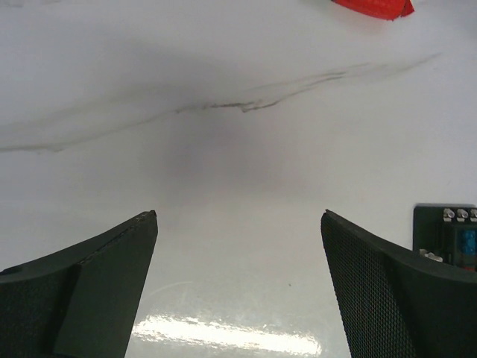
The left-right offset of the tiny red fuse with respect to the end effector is 12 centimetres right.
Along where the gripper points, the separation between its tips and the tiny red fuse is 17 centimetres.
